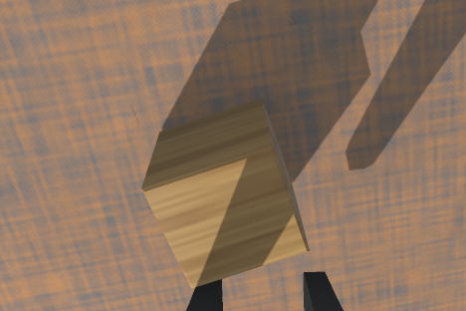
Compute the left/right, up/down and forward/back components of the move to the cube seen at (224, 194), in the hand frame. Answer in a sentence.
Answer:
In the tool frame, the cube seen at (224, 194) is offset from the fingertips by 8mm to the left, 32mm up and 17mm back.
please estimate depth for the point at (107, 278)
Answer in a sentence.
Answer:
Measured from the camera, the point at (107, 278) is 133mm away.
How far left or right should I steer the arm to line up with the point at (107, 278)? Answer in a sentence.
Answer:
To be in line with the point at (107, 278), the fingertips should slide 47mm to the left.
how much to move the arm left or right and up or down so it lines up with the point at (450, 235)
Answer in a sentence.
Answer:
Centering the claw on the point at (450, 235) means moving it 60mm to the right and 3mm up.
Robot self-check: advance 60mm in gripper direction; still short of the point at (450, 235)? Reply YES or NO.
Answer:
NO
